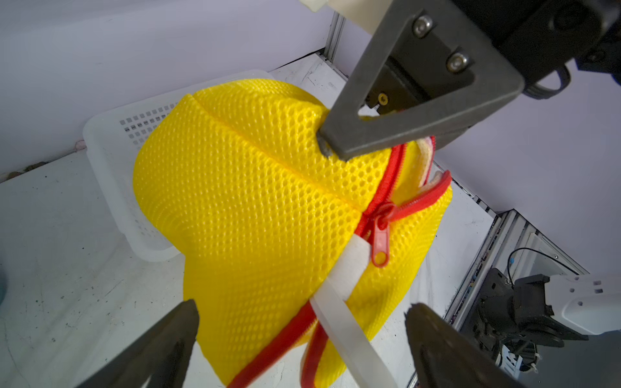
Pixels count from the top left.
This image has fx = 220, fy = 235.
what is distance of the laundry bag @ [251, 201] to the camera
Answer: ~0.100 metres.
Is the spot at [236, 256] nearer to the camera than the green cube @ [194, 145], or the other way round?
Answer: There isn't a green cube in this view.
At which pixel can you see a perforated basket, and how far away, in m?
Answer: [111, 134], 0.369 metres
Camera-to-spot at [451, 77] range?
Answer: ~0.095 metres.
